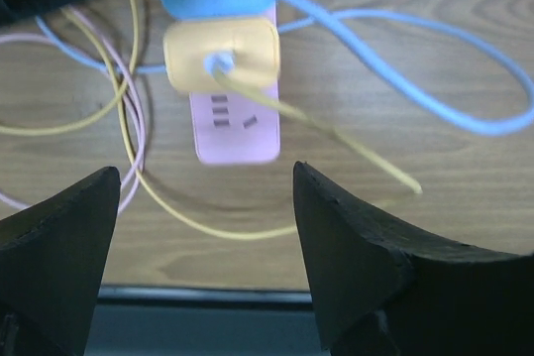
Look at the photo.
- How far ahead along the tool axis is the yellow plug from the TCP in cm?
= 3.1
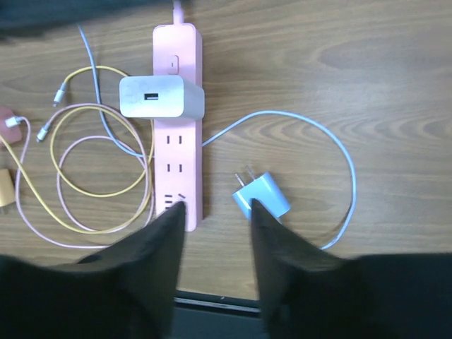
- How far ahead along the tool axis is the white plug located at column 148, row 97 from the TCP in cm?
= 10.2
